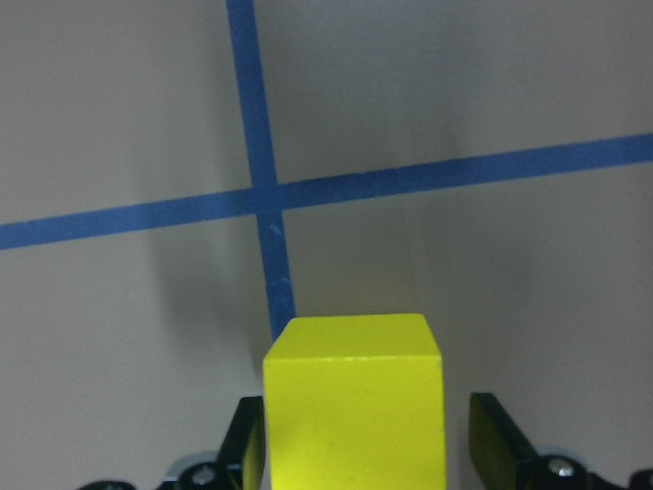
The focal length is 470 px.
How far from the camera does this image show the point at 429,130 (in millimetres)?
173

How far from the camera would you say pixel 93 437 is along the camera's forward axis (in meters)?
0.194

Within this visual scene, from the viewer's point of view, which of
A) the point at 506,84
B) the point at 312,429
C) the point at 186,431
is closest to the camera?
the point at 312,429

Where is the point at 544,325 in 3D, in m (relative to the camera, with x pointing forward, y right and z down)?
(0.175, 0.080, 0.029)

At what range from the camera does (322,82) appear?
0.175 m

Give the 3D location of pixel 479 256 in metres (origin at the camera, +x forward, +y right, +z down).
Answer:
(0.175, 0.055, 0.004)

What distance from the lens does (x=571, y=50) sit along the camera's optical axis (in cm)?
16.7

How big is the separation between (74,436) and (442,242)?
168 millimetres

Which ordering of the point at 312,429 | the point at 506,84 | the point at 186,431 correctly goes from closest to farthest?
the point at 312,429 < the point at 506,84 < the point at 186,431

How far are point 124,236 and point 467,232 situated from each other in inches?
5.19

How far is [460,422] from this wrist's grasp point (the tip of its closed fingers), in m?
0.044

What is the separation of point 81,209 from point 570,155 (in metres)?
0.186

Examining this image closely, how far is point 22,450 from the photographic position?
197 millimetres

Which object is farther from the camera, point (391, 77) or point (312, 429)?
point (391, 77)

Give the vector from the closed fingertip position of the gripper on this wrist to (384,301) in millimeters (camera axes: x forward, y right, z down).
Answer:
(19, 8, -37)

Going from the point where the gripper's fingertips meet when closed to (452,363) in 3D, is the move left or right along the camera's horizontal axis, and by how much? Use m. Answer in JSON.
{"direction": "right", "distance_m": 0.034}

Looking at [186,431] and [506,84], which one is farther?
[186,431]

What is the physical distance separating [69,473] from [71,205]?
0.364 feet

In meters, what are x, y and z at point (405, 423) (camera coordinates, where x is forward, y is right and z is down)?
(0.131, 0.021, 0.049)

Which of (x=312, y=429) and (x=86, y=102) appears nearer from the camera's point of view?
(x=312, y=429)

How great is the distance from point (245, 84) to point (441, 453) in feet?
0.464

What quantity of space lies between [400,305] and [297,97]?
8.7cm

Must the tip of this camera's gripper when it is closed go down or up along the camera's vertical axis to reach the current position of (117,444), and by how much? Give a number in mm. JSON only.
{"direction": "down", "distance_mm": 23}

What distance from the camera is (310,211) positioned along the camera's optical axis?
0.588 ft

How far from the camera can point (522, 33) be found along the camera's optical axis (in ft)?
0.551

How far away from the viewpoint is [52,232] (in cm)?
18.8

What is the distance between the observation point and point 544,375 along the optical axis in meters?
0.177
